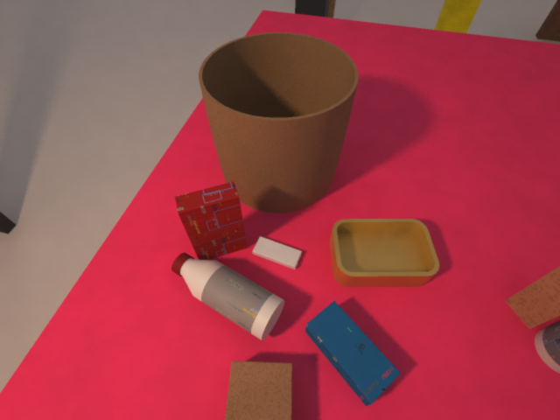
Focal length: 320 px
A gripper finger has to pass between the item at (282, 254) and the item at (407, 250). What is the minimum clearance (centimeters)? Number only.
4
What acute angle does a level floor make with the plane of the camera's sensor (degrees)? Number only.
36
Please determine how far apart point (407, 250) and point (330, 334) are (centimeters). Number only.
18
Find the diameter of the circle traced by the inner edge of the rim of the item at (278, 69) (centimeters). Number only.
20
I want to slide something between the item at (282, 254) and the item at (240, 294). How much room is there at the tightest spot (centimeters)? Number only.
5
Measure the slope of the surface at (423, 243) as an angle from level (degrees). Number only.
88
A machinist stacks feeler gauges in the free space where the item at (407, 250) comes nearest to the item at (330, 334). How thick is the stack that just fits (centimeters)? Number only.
4
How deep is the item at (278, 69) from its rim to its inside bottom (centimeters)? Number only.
18
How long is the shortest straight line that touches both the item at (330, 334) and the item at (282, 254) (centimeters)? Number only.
7
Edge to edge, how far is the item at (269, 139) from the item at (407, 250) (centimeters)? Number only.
6
